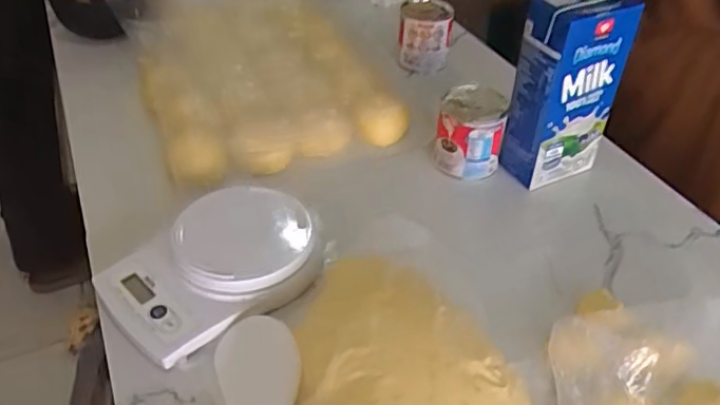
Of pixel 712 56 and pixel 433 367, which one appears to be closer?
pixel 433 367

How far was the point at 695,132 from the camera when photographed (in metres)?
0.851

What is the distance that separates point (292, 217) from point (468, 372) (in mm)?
233

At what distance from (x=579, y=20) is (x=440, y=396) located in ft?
1.118

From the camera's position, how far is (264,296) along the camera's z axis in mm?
517

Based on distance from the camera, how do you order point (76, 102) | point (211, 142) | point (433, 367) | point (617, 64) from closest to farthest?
point (433, 367), point (617, 64), point (211, 142), point (76, 102)

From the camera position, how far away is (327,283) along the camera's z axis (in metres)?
0.516

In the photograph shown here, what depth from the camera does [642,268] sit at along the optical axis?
57.1 centimetres

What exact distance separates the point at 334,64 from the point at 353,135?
10.3cm

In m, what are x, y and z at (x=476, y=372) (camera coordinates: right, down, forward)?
(0.081, 0.119, 0.429)

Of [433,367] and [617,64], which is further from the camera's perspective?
[617,64]

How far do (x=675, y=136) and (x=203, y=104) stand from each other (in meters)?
0.647

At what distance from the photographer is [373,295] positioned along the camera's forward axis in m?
0.480

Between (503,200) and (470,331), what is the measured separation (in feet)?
0.841

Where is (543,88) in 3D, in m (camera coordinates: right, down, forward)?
(0.173, -0.108, 0.579)

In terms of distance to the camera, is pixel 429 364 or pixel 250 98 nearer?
pixel 429 364

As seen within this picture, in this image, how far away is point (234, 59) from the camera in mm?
790

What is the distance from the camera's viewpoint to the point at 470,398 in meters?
0.415

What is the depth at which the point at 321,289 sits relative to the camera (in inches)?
20.19

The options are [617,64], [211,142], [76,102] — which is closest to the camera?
[617,64]

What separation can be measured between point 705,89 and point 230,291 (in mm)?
688

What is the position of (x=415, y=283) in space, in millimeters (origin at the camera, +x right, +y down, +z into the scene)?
(44, 64, 488)

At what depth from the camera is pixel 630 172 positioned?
2.176 feet
